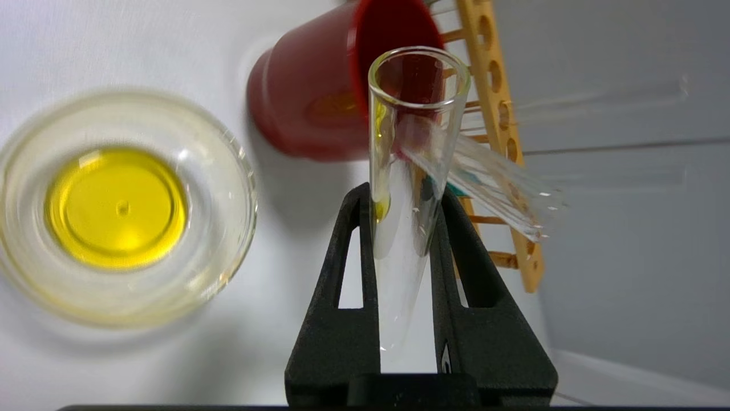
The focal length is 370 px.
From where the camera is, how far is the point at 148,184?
173 millimetres

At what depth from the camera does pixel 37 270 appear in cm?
14.4

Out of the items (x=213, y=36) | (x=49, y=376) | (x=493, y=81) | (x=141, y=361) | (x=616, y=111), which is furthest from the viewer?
(x=616, y=111)

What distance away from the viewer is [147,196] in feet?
0.566

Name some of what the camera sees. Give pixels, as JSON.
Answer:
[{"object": "glass dish", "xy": [227, 188]}]

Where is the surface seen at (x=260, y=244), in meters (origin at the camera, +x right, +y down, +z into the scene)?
(-0.063, 0.020, 0.220)

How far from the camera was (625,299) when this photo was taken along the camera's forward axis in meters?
0.534

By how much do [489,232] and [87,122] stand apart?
41.6 centimetres

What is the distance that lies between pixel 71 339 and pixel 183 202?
0.073 meters

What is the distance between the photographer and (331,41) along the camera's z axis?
0.156 meters

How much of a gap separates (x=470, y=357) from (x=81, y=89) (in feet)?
0.587

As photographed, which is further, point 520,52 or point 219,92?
point 520,52

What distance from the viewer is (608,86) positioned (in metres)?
0.397

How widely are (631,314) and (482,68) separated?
0.499 metres

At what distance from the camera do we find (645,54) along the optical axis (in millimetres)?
365

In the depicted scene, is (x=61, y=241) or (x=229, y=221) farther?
(x=229, y=221)

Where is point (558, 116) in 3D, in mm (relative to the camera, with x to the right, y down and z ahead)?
(230, -113, 446)

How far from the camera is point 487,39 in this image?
25.1 cm
